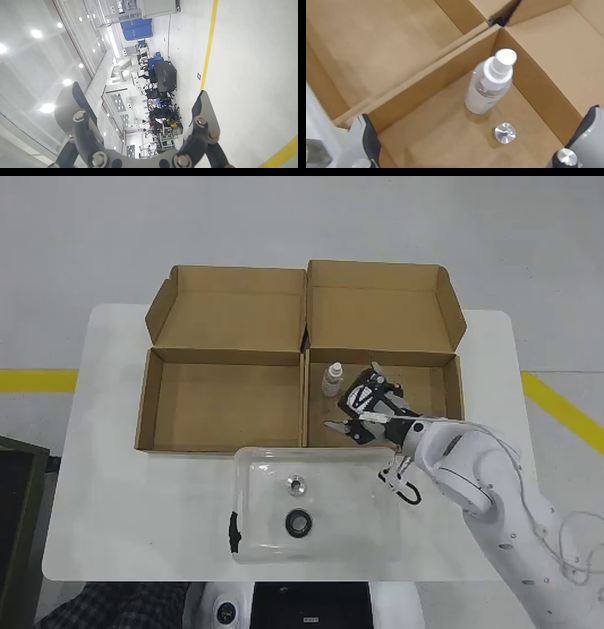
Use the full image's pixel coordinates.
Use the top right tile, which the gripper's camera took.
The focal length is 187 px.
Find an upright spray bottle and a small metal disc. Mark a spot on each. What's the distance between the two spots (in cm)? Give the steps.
Upright spray bottle: pixel (489, 87), depth: about 16.8 cm
Small metal disc: pixel (504, 132), depth: about 25.8 cm
Difference in the image plane: about 6.2 cm
Depth difference = 25.8 - 16.8 = 9.0 cm
Straight-line distance = sqrt(difference in the image plane^2 + depth difference^2) = sqrt(6.2^2 + 9.0^2) = 10.9 cm
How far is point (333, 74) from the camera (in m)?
0.26
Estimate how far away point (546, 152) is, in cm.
26.3
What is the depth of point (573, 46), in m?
0.27
